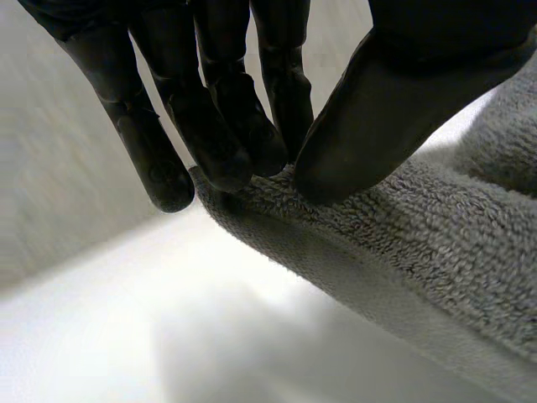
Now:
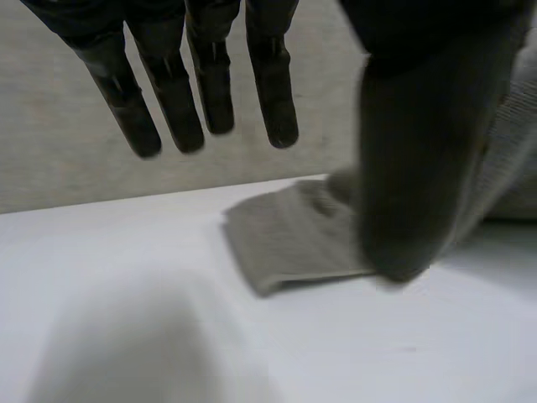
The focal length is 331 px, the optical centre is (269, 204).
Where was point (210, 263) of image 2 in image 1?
[158, 341]
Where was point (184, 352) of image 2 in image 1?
out of view
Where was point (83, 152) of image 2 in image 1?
[1, 241]
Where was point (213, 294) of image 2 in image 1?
[162, 388]
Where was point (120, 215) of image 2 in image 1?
[63, 298]
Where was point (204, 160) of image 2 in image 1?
[141, 200]
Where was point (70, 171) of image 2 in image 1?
out of view
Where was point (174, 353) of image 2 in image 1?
out of view
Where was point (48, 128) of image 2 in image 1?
out of view
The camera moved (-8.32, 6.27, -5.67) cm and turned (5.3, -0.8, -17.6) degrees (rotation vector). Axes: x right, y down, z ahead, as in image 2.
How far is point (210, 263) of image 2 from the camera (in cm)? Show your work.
In image 1: (158, 341)
Lens distortion: small
Corrected for the turn = (158, 341) rotated by (-5.3, 0.8, 17.6) degrees = (117, 336)
Disparity in x = 117 − 210 = -93 px
Pixels from centre = 117 − 269 = -152 px
Depth = (focal length × move right − pixels from centre × move ahead) ÷ disparity = (331 × (-8.32) − (-152) × (-5.67)) ÷ (-93) = (-2753.92 − 861.84) ÷ (-93) = -3615.76 ÷ (-93) = 38.9 cm
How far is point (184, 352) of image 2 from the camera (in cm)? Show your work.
In image 1: out of view, so can't triangulate
Depth by eye ≈ 26.4 cm
